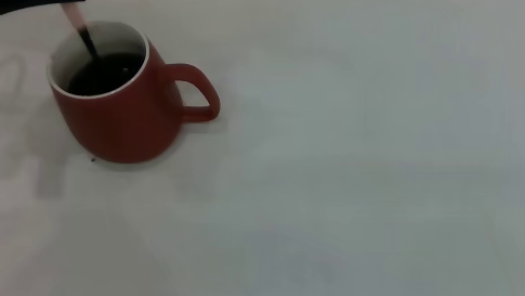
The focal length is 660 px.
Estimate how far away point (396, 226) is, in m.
0.53
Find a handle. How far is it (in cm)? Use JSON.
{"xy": [179, 72], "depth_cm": 53.0}
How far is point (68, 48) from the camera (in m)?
0.53
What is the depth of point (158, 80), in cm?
52.1
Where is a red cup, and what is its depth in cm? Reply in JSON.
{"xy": [128, 124], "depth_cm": 52.3}
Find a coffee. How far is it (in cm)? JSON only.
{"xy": [106, 73], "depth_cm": 55.4}
